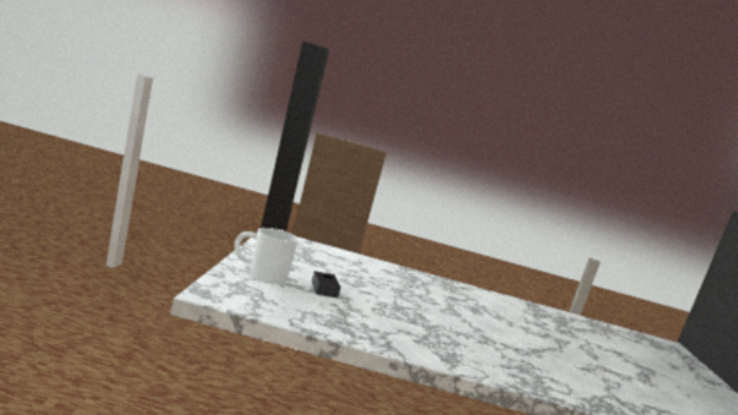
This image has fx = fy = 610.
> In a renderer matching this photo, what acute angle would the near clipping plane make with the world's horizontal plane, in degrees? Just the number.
81
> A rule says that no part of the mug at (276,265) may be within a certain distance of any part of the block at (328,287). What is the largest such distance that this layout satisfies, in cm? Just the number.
4.9
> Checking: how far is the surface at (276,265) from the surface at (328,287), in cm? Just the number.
10.3
